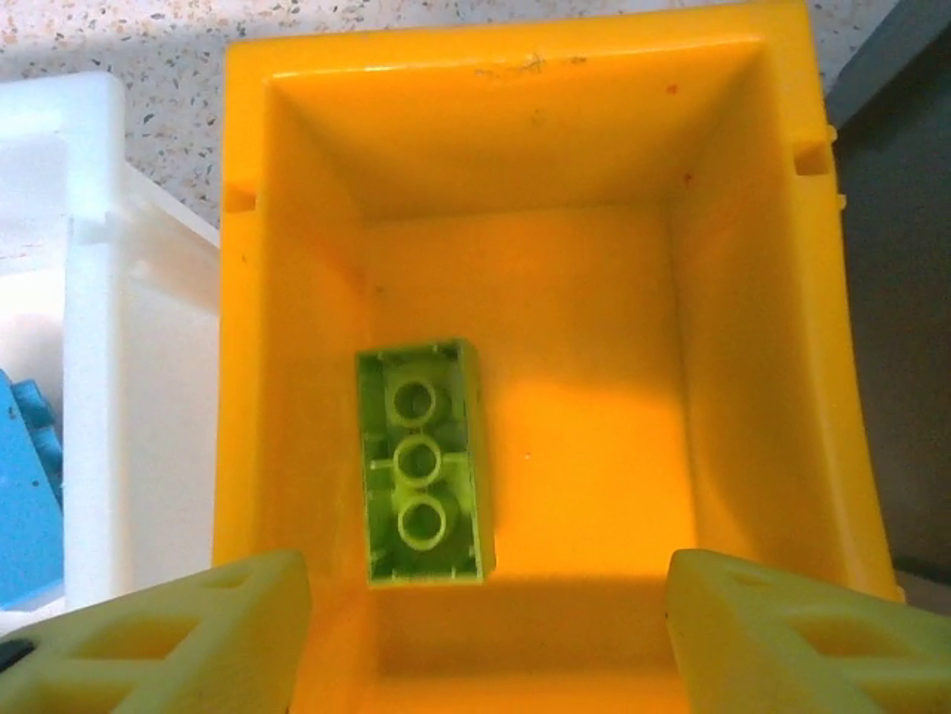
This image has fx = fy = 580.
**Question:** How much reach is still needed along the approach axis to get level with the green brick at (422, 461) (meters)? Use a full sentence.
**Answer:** The remaining forward travel before the fingers are even with the green brick at (422, 461) is 0.061 m.

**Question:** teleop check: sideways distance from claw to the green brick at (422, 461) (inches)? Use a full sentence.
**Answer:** The lateral move that lines the hand up with the green brick at (422, 461) is 0.6 in left.

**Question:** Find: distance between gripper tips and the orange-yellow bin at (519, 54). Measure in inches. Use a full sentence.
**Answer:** The orange-yellow bin at (519, 54) sits 3.9 in from the gripper's fingertips.

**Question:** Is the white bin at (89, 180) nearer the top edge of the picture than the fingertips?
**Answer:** Yes.

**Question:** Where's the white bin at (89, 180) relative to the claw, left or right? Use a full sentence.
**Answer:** Compared with the jaws, the white bin at (89, 180) is off to the left.

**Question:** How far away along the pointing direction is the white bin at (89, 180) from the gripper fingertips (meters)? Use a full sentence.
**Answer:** Only counting the approach direction, the white bin at (89, 180) is forward of the fingertip plane by 0.052 m.

